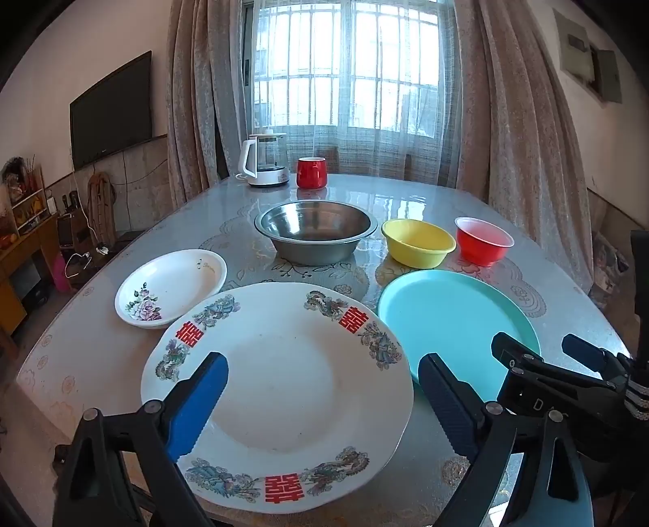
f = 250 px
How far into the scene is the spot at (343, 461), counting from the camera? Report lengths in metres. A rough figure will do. about 0.12 m
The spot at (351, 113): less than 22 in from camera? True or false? false
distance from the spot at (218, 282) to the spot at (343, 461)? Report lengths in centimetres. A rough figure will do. about 22 cm
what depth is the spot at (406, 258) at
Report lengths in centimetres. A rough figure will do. about 33 cm
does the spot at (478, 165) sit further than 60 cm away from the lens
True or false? true
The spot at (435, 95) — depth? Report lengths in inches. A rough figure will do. about 34 in
